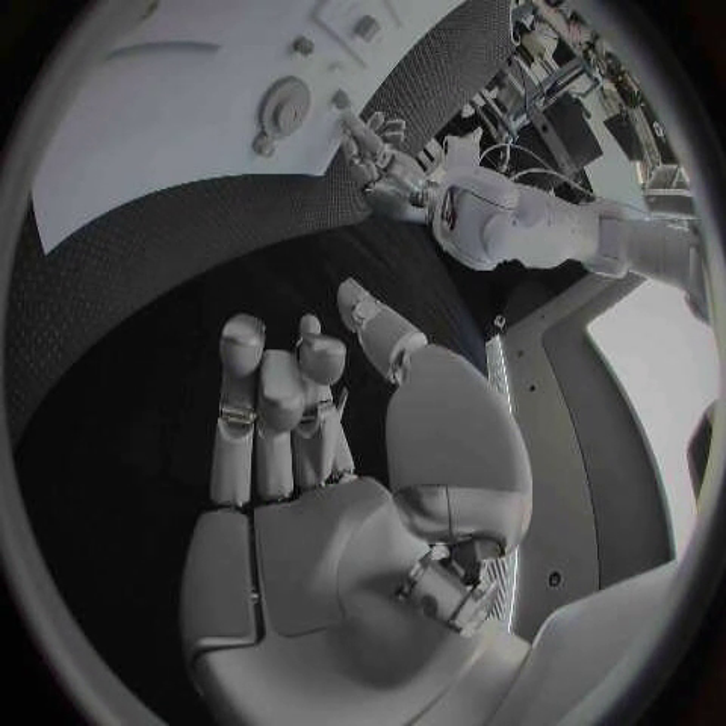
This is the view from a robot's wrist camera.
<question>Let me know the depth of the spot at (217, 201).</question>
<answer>17.7 cm</answer>
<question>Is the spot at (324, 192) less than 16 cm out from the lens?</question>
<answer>No</answer>
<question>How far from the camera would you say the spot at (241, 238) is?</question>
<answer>26.3 cm</answer>
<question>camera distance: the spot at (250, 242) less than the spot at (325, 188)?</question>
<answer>Yes</answer>
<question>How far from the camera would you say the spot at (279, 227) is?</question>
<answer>32.8 cm</answer>
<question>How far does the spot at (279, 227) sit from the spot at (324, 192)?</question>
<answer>11.0 cm</answer>
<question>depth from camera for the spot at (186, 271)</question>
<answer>20.7 cm</answer>
